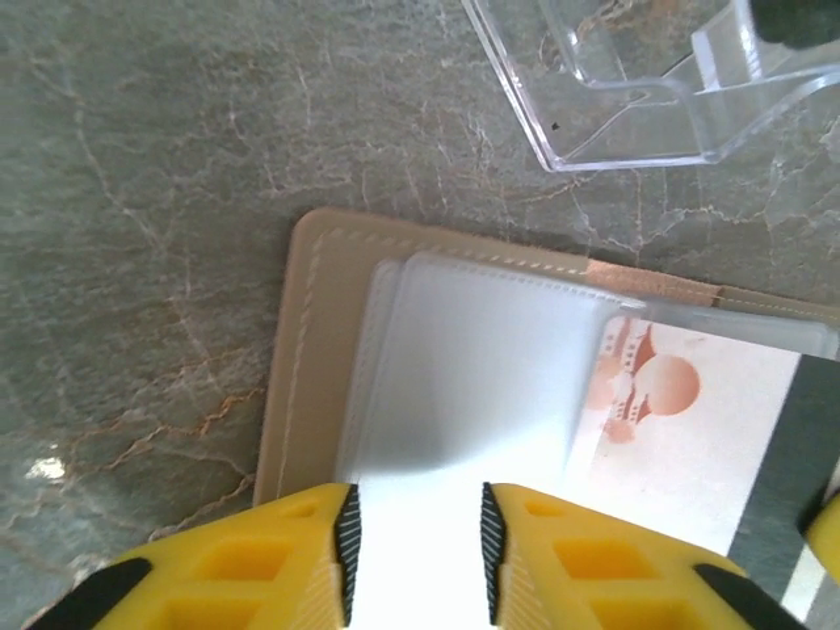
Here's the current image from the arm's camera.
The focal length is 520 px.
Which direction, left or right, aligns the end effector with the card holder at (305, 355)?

left

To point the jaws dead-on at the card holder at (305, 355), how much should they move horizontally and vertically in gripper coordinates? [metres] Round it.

left 0.02 m, then up 0.03 m

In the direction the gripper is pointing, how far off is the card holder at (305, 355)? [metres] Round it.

0.01 m

